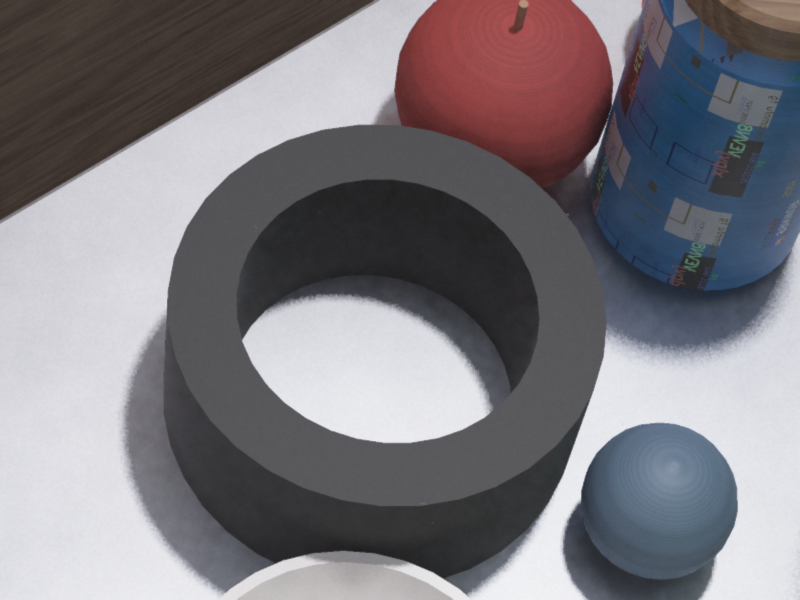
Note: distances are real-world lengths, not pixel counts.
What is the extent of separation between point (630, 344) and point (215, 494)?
0.126 meters

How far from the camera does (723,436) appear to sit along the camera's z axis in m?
0.673

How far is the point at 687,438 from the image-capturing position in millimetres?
628

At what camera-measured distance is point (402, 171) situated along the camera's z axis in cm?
64.7

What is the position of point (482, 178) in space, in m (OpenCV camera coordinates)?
(0.021, -0.031, 0.649)

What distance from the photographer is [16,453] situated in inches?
25.52

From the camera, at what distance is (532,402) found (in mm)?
617

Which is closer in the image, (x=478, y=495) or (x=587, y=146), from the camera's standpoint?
(x=478, y=495)

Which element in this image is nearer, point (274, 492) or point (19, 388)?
point (274, 492)

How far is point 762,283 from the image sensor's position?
69.8 centimetres

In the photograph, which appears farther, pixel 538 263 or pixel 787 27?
pixel 538 263

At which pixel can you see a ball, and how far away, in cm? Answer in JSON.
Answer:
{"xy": [659, 500], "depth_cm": 61.8}

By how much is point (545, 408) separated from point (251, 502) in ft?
0.250

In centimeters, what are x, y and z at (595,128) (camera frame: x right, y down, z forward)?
(5.3, -4.6, 67.7)

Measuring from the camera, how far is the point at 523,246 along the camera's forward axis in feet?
2.098

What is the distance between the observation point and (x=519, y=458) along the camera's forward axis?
1.996ft

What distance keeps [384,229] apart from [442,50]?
50mm

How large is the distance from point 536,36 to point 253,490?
14.6 cm
